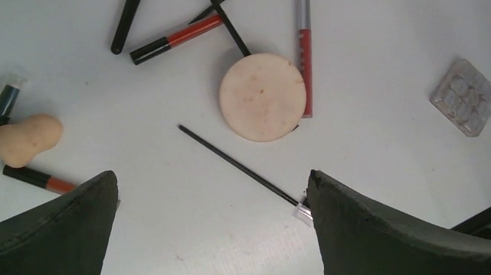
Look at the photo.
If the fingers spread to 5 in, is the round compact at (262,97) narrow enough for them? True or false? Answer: True
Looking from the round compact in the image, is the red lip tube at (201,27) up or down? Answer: Up
